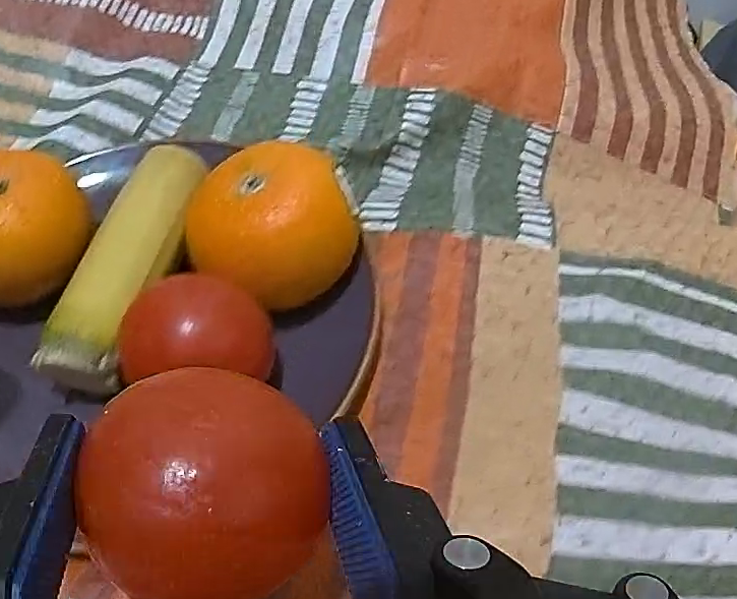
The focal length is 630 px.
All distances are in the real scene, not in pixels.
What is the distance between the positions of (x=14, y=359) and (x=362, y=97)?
225 millimetres

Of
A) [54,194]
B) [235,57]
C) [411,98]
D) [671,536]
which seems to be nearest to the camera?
[671,536]

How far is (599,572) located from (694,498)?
1.88 inches

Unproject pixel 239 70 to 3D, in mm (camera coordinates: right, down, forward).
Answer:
(-72, -135, 349)

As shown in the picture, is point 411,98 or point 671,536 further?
point 411,98

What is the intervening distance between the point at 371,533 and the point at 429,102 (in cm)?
27.4

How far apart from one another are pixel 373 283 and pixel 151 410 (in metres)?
0.132

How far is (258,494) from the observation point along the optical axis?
0.096 m

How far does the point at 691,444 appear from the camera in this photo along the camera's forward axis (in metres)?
0.211

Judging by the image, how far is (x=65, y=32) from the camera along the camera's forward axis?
1.103ft

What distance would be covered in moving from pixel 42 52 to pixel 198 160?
0.586 ft

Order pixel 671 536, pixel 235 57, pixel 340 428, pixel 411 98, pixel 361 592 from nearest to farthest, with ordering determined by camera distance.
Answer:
pixel 361 592
pixel 340 428
pixel 671 536
pixel 411 98
pixel 235 57

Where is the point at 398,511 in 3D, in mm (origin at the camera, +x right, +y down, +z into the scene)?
(6, 31, 92)

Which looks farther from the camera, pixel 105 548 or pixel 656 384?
pixel 656 384

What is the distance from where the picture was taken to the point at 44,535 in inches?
2.97

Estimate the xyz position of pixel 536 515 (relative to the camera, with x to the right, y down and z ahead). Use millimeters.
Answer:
(55, 65, 184)

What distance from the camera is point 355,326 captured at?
21.6 centimetres

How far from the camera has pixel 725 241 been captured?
0.878ft

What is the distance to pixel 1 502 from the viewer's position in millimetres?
79

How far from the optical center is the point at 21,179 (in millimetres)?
211

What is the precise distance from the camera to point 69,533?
89mm

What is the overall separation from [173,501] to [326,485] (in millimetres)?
28

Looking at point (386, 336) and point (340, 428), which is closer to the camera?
point (340, 428)
